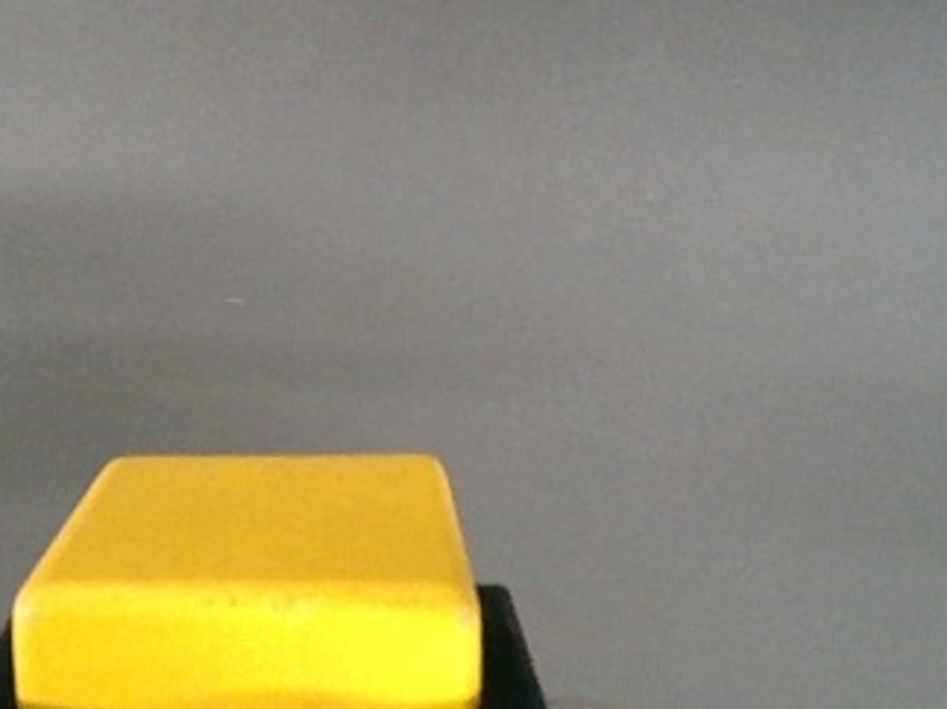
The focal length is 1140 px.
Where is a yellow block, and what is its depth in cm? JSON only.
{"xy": [247, 634], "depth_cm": 12.0}
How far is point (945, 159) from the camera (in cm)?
37.5
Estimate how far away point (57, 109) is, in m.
0.393
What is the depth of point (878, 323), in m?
0.387
